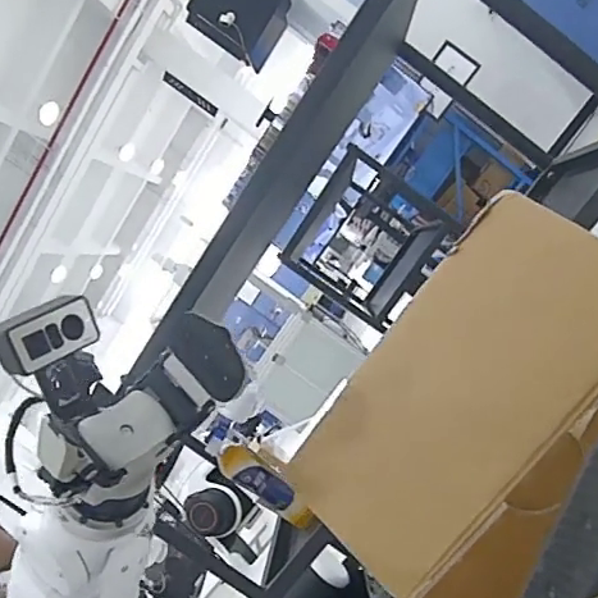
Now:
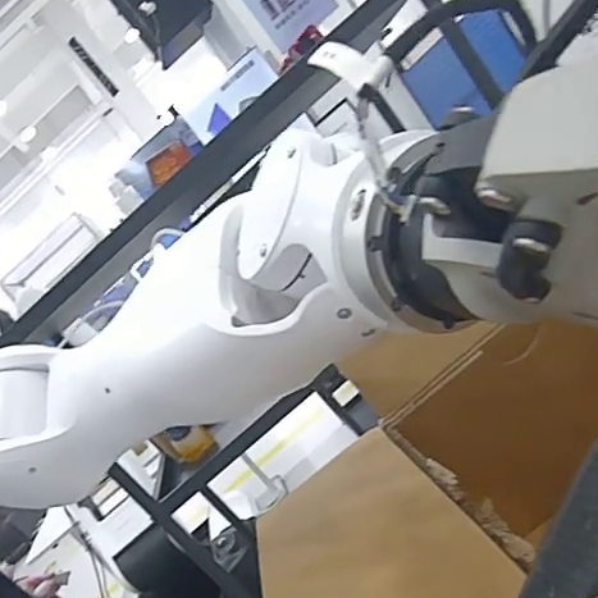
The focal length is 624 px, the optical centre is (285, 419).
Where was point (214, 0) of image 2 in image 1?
out of view
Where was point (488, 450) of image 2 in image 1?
out of view
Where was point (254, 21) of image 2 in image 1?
out of view
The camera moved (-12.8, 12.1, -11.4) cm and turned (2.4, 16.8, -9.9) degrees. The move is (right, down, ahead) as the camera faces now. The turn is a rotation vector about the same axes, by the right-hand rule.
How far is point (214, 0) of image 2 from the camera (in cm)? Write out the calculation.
Match in image 1: out of view, so can't triangulate
Depth ≈ 369.3 cm
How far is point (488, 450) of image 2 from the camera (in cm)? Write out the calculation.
Match in image 1: out of view, so can't triangulate
Depth ≈ 51.0 cm
